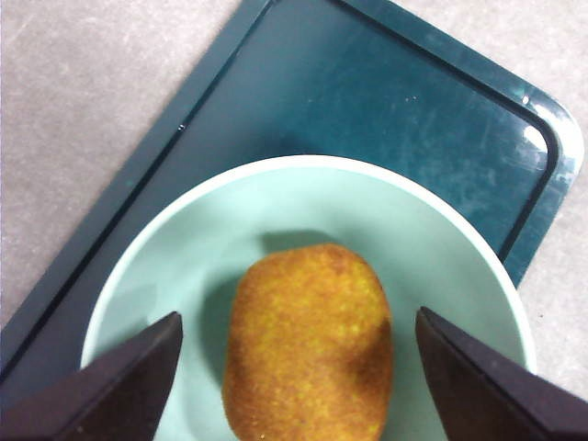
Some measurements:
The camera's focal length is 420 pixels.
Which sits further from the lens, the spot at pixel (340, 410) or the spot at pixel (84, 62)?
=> spot at pixel (84, 62)
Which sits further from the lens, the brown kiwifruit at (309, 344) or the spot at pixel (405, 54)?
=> spot at pixel (405, 54)
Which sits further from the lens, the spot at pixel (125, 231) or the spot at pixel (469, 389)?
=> spot at pixel (125, 231)
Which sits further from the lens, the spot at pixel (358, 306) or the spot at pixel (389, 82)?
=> spot at pixel (389, 82)
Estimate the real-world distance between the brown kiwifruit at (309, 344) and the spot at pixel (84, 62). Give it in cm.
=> 16.1
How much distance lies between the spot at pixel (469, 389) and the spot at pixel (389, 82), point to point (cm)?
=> 13.8
